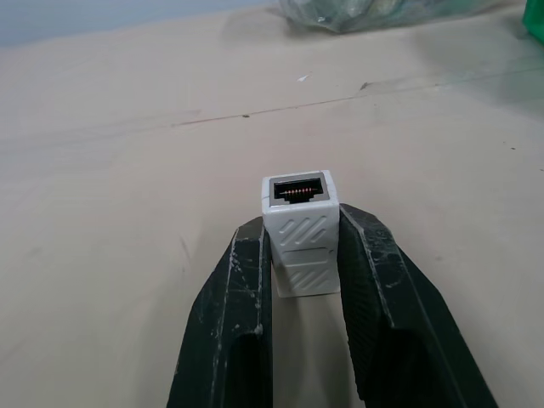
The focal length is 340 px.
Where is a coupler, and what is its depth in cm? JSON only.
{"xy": [300, 232], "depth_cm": 8.8}
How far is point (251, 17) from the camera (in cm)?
36.4
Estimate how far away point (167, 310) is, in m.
0.10
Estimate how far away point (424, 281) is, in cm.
6.4
